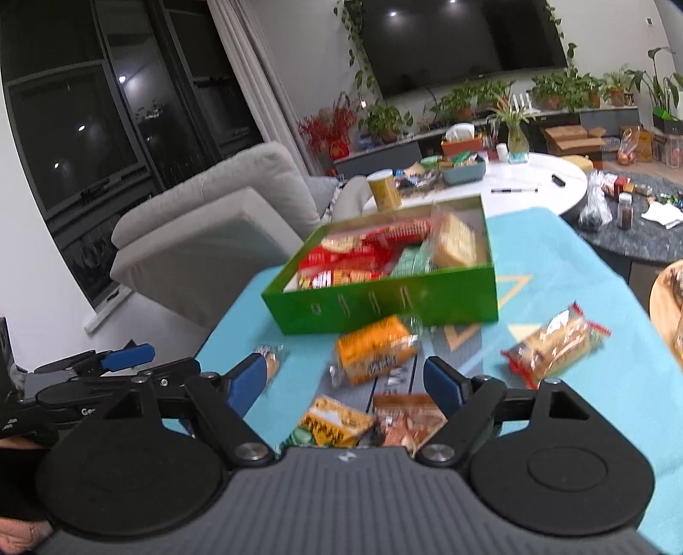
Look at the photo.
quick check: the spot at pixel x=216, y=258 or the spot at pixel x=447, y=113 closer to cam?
The spot at pixel x=216, y=258
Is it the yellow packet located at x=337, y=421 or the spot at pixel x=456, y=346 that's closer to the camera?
The yellow packet located at x=337, y=421
